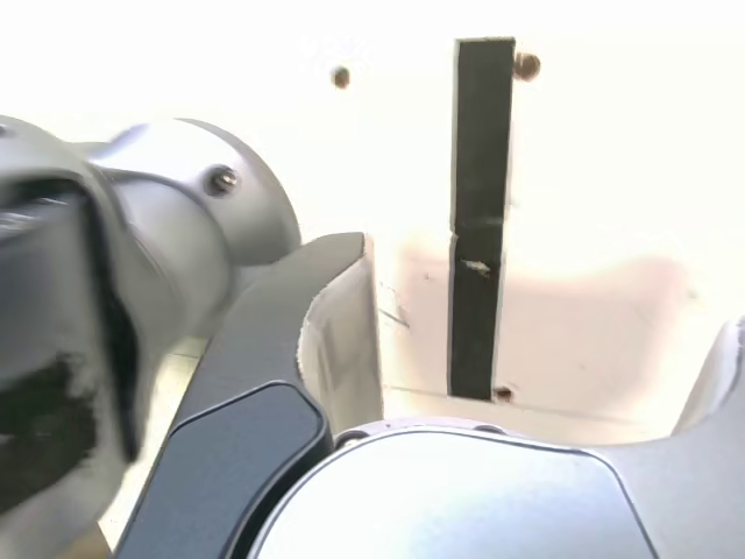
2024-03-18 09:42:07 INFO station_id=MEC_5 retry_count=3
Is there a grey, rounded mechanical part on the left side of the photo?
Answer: Yes, a grey, rounded mechanical part is visible on the left side.
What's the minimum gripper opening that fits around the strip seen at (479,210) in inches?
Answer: Approximately 0.8 inches.
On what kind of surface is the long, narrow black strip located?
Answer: The black strip is on a pale, nearly white surface.
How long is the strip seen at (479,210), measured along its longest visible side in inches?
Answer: I make the strip seen at (479,210) about 5.9 inches.
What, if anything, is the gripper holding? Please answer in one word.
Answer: Nothing
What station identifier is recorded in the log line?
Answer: The recorded station identifier is MEC_5.
